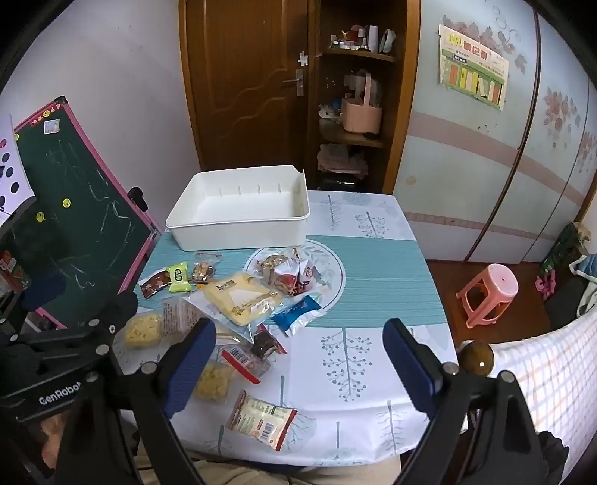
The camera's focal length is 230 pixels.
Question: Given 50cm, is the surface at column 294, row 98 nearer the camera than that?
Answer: Nope.

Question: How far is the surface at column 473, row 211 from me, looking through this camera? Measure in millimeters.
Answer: It's roughly 1023mm from the lens.

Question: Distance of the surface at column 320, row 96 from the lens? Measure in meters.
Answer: 1.189m from the camera.

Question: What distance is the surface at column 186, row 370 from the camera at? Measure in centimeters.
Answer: About 7.7cm from the camera.

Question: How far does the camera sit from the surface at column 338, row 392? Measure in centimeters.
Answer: Roughly 29.3cm from the viewpoint.

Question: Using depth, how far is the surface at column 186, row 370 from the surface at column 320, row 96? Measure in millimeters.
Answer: Best guess: 1550mm.

